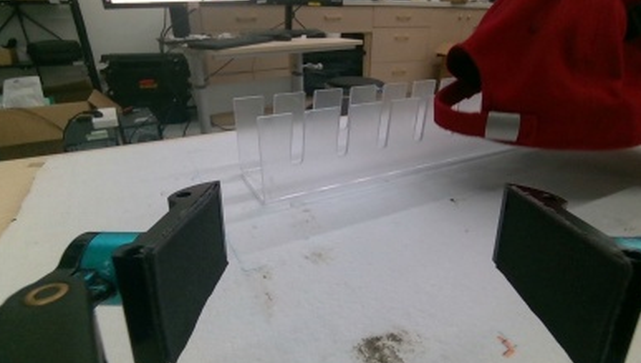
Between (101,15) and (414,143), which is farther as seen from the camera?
(101,15)

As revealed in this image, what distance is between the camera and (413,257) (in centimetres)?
21.8

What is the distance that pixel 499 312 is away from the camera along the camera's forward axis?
0.582 ft

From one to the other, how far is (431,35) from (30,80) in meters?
2.83

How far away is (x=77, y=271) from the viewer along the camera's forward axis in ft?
0.23

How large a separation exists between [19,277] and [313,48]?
1534 mm

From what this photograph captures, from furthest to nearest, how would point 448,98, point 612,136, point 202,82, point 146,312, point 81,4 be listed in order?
point 81,4 → point 202,82 → point 448,98 → point 612,136 → point 146,312

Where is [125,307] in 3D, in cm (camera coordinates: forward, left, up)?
(6.6, 3.6, -2.3)

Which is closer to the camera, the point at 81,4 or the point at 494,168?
the point at 494,168

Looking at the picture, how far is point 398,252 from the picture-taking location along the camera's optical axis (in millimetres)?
223

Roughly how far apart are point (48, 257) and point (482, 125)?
30.9cm

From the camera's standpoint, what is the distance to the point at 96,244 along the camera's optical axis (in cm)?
7.6

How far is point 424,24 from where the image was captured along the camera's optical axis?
9.643 ft

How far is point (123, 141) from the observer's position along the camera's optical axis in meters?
1.50

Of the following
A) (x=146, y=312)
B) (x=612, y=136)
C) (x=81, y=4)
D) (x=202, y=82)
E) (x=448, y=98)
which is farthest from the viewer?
(x=81, y=4)

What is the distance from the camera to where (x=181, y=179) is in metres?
0.32

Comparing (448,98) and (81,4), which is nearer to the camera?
(448,98)

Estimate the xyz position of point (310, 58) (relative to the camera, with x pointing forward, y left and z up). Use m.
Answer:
(2.353, 0.064, 0.798)

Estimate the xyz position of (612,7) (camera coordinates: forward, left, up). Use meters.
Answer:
(0.260, -0.213, 0.127)

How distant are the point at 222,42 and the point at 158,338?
1.56 meters

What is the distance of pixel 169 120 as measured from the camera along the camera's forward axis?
2.62 metres

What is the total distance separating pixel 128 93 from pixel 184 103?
1.219ft

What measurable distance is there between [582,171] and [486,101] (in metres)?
0.14
